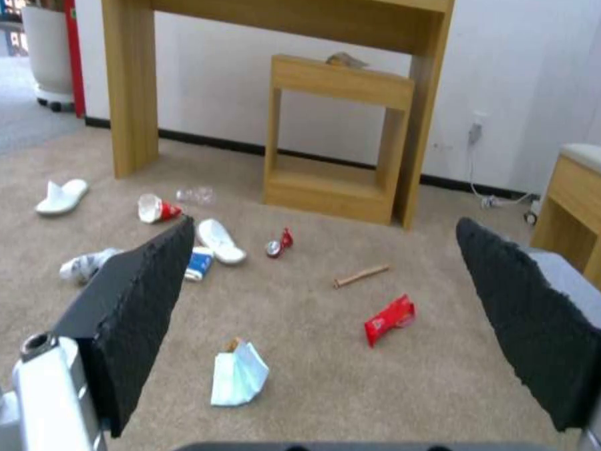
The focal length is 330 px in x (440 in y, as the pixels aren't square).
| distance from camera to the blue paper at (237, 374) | 676 millimetres |
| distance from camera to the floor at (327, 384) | 734 millimetres |
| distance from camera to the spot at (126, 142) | 1504 millimetres |
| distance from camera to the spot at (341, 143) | 2017 millimetres |
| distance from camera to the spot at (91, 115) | 2040 millimetres |
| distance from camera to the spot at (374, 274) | 1134 millimetres |
